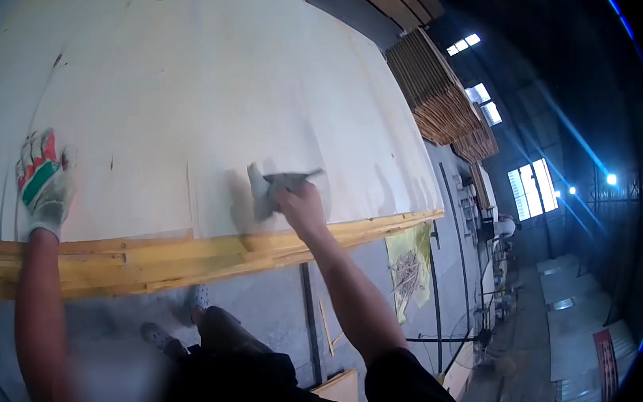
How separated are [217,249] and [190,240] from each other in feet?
0.190

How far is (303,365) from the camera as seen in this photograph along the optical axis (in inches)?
58.21

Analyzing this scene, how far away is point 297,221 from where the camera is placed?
0.394 metres

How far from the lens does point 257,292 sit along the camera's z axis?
146.9cm

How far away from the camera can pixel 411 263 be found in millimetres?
2743

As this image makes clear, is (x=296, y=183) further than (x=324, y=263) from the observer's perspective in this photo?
Yes

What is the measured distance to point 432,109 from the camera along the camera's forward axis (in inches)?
122.11

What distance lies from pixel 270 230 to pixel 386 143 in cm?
66.0

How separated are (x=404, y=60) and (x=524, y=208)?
9.812 meters

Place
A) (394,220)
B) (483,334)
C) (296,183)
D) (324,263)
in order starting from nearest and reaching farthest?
(324,263) < (296,183) < (394,220) < (483,334)

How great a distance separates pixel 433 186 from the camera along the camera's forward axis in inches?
45.55

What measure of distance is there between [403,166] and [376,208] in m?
0.346

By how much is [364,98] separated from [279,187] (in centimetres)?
72.0

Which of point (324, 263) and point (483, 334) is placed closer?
point (324, 263)

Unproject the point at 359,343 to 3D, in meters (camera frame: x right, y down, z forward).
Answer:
(0.072, 0.245, 0.364)

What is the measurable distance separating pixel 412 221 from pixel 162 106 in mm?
925

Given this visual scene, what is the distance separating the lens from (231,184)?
0.476 meters

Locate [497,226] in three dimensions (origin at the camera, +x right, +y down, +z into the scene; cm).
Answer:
(418.4, 58.7, 458.9)

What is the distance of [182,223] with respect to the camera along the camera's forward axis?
14.99 inches

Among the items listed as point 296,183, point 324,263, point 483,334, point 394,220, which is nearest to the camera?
point 324,263

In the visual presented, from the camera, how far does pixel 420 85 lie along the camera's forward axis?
9.066ft

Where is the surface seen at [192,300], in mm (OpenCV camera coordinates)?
(-709, 561, 1135)

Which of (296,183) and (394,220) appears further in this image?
(394,220)
